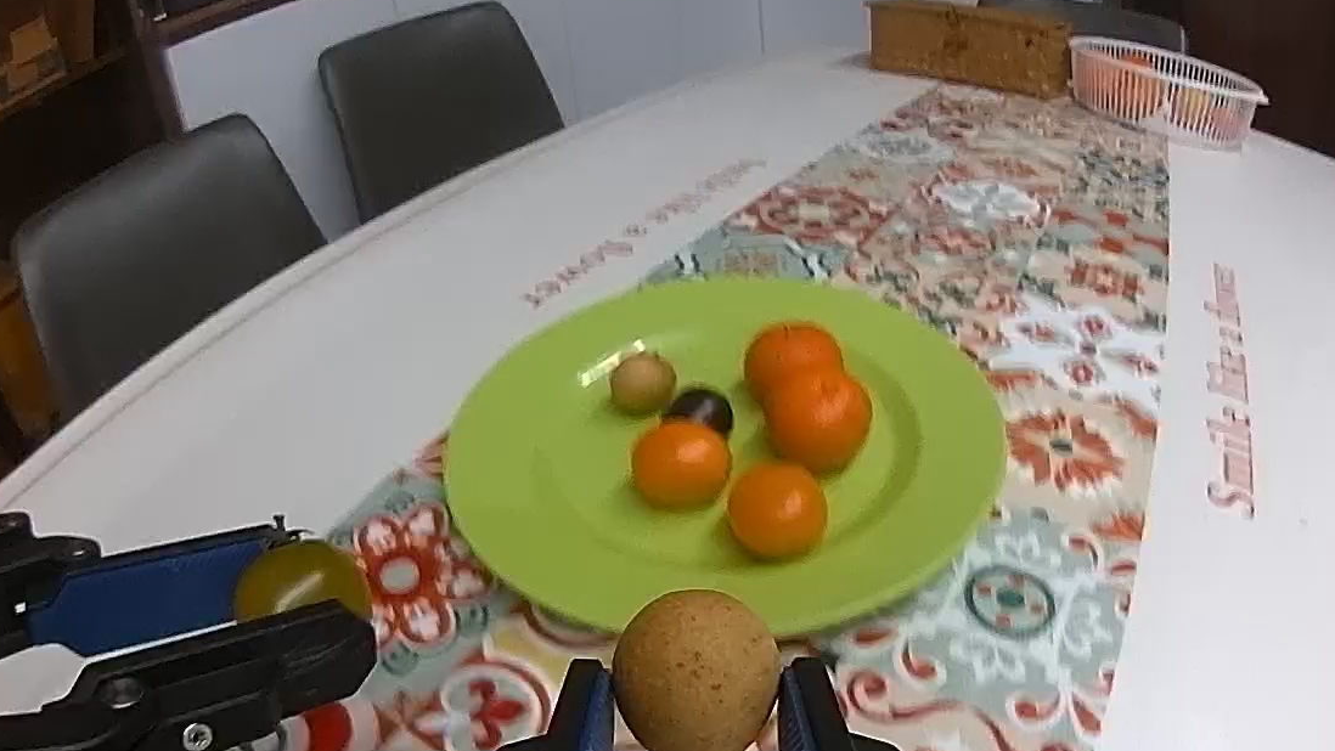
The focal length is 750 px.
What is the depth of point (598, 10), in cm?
130.5
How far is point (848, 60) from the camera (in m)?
0.945
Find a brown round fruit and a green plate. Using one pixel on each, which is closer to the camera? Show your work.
Brown round fruit: at (694, 670), depth: about 11.1 cm
Green plate: at (539, 445), depth: about 30.6 cm
Depths: 11.1 < 30.6
Closer: brown round fruit
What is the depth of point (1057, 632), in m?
0.226
